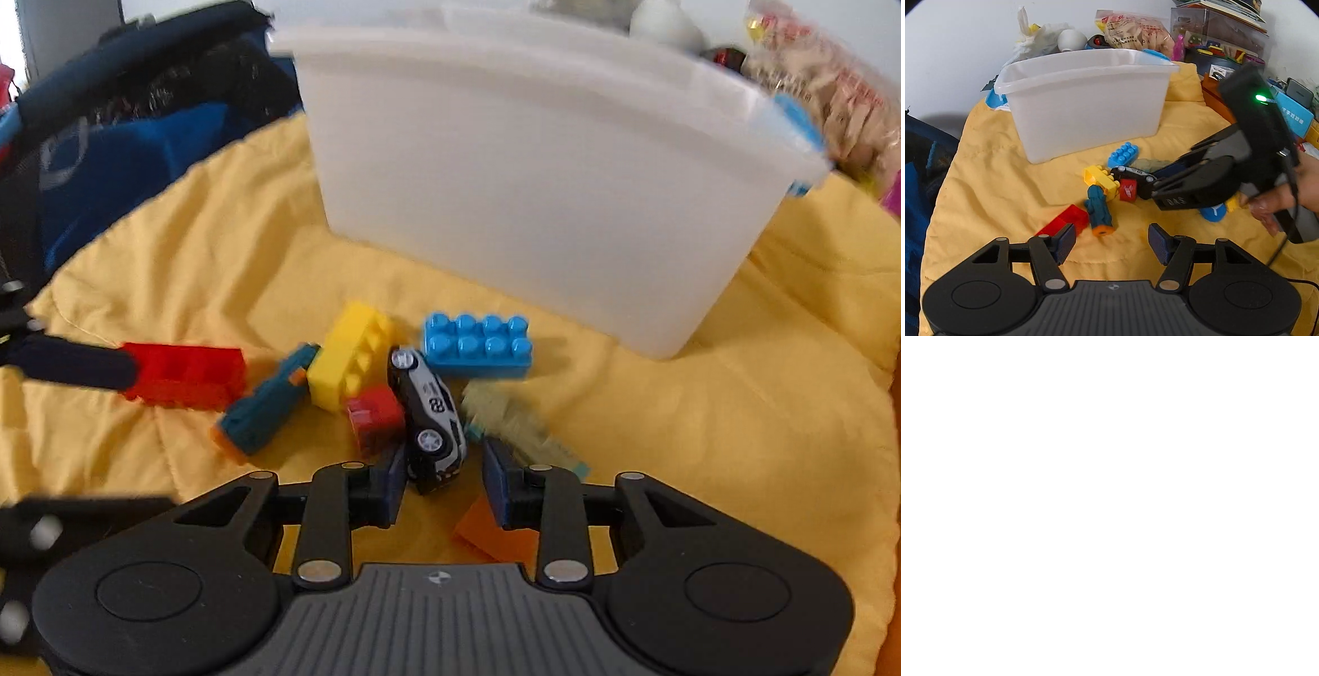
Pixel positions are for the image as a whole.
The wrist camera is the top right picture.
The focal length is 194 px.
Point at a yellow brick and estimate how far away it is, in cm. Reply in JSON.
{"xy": [1100, 178], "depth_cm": 24.1}
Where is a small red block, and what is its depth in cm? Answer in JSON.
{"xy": [1127, 190], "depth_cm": 23.7}
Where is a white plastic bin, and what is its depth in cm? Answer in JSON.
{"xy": [1086, 103], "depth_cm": 24.5}
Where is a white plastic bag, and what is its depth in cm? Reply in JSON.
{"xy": [1034, 38], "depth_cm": 39.3}
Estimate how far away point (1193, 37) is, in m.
0.452
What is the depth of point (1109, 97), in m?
0.252
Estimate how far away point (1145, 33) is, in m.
0.438
